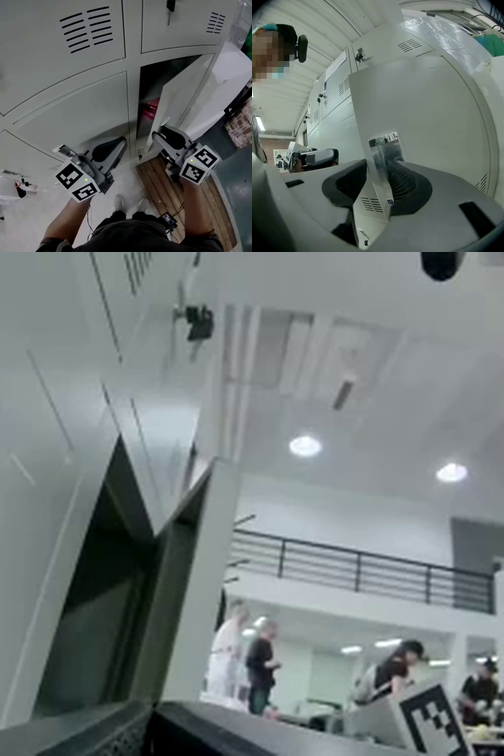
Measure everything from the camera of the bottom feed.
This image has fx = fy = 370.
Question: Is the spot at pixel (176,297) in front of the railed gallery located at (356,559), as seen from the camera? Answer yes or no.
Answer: Yes

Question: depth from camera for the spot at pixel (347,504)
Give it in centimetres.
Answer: About 690.7 cm

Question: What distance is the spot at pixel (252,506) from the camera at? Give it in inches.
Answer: About 265.6 in

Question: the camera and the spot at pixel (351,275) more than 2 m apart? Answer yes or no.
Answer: No

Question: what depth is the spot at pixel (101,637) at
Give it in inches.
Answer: About 16.5 in

